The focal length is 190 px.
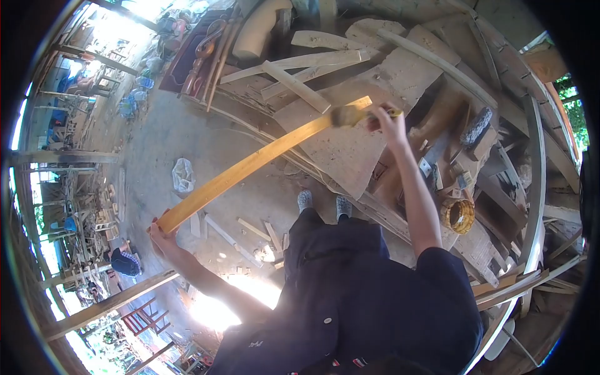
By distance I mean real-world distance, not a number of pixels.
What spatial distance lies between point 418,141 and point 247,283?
72.76 inches

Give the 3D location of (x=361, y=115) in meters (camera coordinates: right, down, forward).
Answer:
(0.162, -0.210, 0.466)

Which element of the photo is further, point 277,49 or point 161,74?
point 161,74

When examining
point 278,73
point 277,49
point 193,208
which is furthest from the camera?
point 277,49

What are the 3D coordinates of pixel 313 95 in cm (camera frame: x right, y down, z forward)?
(5.2, -38.5, 68.3)

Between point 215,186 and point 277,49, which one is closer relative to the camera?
point 215,186

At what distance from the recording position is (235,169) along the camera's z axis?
40.5 centimetres

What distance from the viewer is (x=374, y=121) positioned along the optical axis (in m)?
0.45

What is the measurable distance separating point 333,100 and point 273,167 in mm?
1017

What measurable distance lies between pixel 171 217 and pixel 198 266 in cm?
11.9

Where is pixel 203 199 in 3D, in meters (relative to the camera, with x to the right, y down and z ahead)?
(-0.205, 0.011, 0.370)

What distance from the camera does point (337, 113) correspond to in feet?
1.66

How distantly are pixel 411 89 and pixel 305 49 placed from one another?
754mm

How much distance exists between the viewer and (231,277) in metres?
1.75

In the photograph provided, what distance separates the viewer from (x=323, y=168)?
701 millimetres

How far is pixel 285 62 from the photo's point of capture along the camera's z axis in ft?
2.32

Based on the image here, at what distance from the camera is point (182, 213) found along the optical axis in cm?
34.6

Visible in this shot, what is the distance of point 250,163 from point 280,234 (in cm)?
125.9

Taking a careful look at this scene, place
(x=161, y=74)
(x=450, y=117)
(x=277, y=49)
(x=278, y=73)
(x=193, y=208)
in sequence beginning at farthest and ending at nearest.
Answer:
(x=161, y=74) > (x=277, y=49) > (x=278, y=73) > (x=450, y=117) > (x=193, y=208)

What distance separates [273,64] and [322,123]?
473 mm

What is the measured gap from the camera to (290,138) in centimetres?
46.5

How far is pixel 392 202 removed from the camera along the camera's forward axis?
0.63 metres
